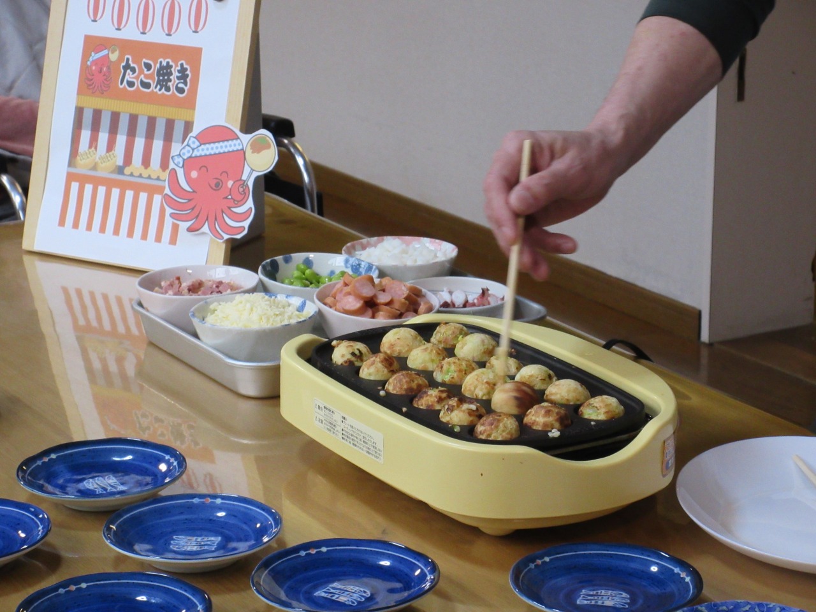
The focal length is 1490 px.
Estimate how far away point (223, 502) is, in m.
1.285
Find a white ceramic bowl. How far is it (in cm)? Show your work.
Pixel: (252, 335)
Edges: (198, 334), (312, 327)
Size in the image = √((312 - 198)² + (334 - 327)²) = 114 px
Physical size ≈ 12.0 cm
Distance from the camera = focal length × physical size / size in the image = 1490 × 12.0 / 114 = 156.8 cm
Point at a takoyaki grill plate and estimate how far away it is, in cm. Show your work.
Pixel: (464, 433)
Edges: (310, 359), (643, 425)
Size in the image = √((643 - 310)² + (425 - 359)²) = 339 px
Physical size ≈ 30.5 cm
Distance from the camera = focal length × physical size / size in the image = 1490 × 30.5 / 339 = 134.1 cm
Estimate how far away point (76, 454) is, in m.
1.370
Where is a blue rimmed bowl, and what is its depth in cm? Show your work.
Pixel: (192, 531)
Edges: (102, 535), (280, 526)
Size in the image = √((280 - 102)² + (535 - 526)²) = 178 px
Physical size ≈ 15.0 cm
Distance from the camera = focal length × physical size / size in the image = 1490 × 15.0 / 178 = 125.6 cm
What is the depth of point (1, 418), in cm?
148.5
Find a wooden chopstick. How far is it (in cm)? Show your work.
Pixel: (512, 273)
Edges: (501, 378), (529, 141)
Size in the image = √((529 - 501)² + (378 - 141)²) = 239 px
Physical size ≈ 21.7 cm
Distance from the camera = focal length × physical size / size in the image = 1490 × 21.7 / 239 = 135.3 cm
